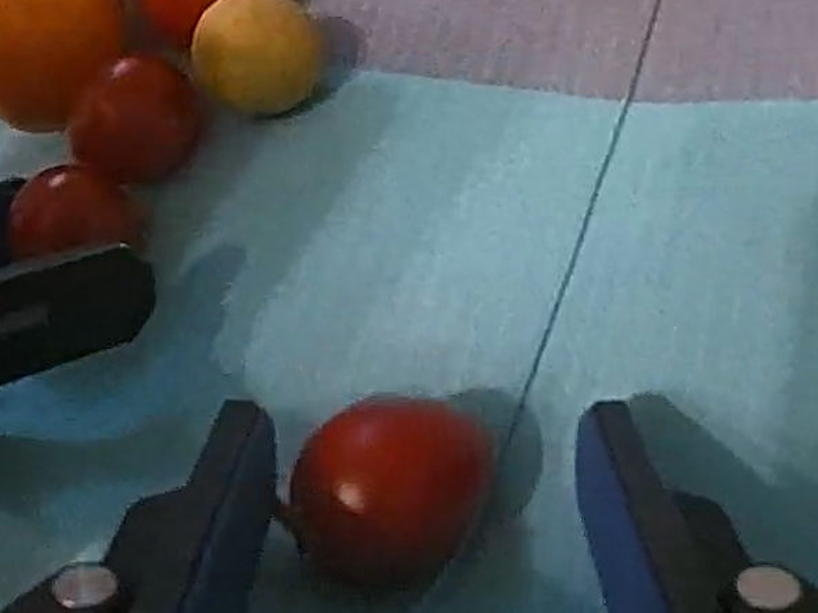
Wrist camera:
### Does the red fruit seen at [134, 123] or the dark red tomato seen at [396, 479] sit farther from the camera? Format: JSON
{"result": "red fruit"}

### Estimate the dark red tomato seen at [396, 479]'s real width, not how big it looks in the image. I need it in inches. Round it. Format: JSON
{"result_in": 1}

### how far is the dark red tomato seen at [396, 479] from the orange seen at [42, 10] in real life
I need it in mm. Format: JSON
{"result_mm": 130}

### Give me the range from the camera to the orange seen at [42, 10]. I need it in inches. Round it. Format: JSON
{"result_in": 7}

